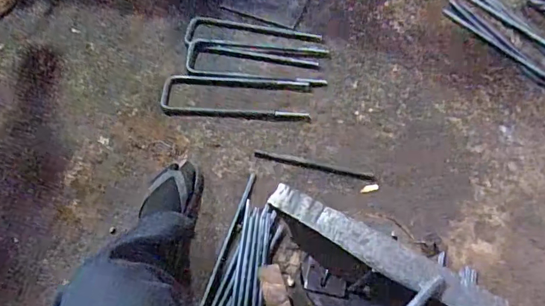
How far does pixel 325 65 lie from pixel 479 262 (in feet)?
1.95

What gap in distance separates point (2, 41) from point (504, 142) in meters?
1.30

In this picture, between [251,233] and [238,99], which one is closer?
[251,233]

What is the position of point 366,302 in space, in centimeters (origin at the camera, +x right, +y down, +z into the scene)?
(14.3, 22.8, 66.8)

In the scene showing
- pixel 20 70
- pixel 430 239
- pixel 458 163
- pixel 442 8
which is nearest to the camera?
pixel 430 239

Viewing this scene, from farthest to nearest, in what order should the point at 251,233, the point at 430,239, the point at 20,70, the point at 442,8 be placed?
the point at 442,8
the point at 20,70
the point at 251,233
the point at 430,239

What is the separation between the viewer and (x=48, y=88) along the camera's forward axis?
3.632 ft

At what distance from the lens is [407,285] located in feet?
1.71

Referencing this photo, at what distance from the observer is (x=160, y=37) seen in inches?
46.82

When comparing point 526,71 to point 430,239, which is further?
point 526,71

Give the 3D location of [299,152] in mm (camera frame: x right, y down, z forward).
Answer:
(64, -1, 1025)

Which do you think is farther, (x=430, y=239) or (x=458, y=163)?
(x=458, y=163)

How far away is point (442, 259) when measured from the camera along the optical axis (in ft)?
2.90

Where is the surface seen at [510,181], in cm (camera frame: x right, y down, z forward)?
(54.1, 6.5, 99.7)

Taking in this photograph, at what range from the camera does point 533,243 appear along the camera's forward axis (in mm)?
936

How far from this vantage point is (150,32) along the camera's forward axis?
3.948 ft

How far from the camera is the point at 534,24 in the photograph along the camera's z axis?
1.25 metres

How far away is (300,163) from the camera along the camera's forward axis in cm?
101.3

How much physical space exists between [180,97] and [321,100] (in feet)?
1.14

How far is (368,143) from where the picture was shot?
104.2 cm

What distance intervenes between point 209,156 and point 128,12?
55.1 cm

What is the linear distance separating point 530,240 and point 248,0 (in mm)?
926

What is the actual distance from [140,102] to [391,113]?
620 millimetres
